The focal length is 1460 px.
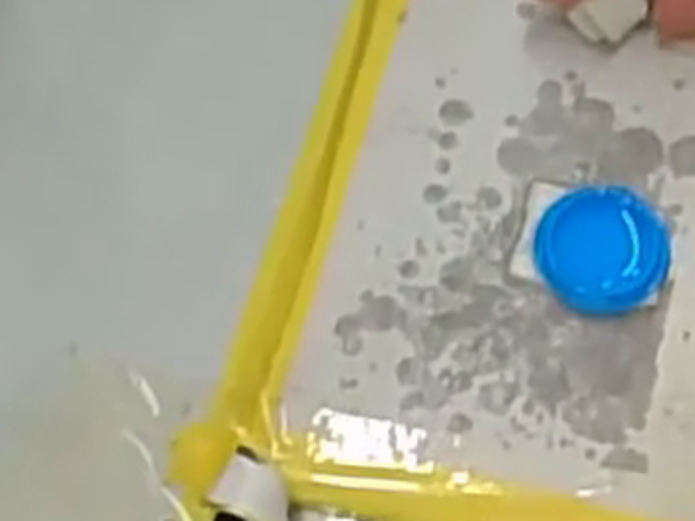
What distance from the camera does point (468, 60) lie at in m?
0.349

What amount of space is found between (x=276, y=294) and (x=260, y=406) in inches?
1.05

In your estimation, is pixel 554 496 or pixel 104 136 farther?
pixel 104 136

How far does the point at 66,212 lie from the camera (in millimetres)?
343

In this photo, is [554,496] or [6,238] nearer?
[554,496]

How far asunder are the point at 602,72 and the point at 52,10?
132 millimetres

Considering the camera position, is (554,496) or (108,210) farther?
(108,210)

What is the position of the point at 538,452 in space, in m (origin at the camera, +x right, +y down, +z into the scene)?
(0.041, 0.041, 0.312)

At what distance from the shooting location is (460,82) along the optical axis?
34.7cm

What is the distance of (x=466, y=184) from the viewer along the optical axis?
338 mm

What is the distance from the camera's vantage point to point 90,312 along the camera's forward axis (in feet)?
1.099

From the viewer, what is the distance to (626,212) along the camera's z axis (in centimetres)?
32.4

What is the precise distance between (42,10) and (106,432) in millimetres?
105

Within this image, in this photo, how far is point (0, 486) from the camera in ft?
1.051

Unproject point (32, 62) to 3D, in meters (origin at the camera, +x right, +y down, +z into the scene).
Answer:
(-0.074, -0.046, 0.354)

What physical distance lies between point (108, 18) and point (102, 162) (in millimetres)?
37

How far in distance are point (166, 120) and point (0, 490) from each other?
0.093m

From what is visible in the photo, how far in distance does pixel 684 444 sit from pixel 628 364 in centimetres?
2.1

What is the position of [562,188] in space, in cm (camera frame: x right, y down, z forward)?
(5.0, -1.7, 33.5)

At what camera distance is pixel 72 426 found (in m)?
0.325

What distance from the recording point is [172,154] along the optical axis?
0.347 meters
